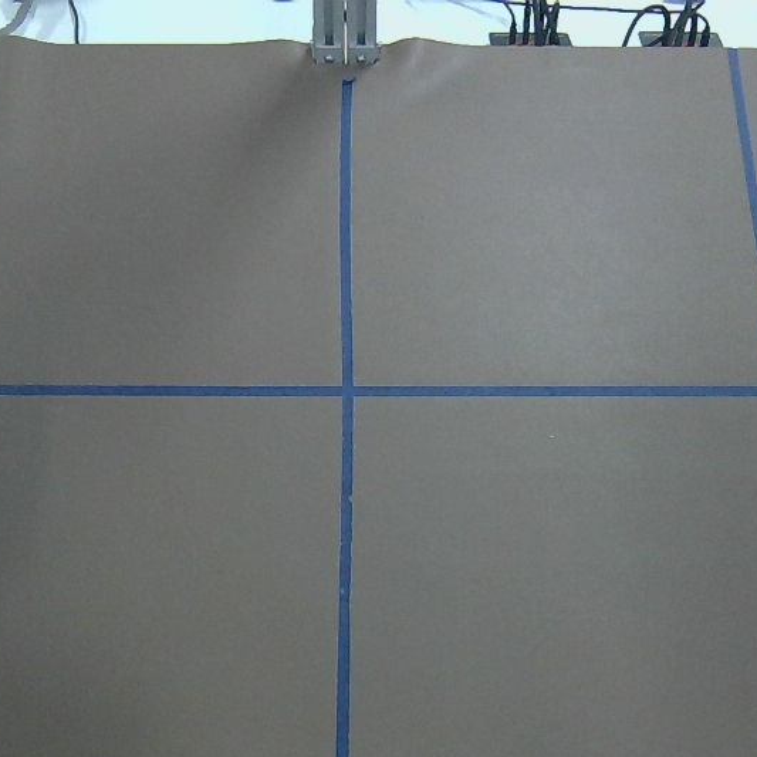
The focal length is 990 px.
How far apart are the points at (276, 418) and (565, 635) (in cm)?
31.6
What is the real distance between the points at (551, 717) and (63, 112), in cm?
76.7
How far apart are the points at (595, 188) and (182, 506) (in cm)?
51.4
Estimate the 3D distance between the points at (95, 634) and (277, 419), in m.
0.243
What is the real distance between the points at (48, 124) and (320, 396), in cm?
41.7
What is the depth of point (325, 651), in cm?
81.8
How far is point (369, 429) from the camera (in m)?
0.891
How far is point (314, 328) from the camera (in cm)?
92.5
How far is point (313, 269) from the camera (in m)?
0.946
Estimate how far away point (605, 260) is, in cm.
95.2
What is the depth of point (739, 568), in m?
0.848
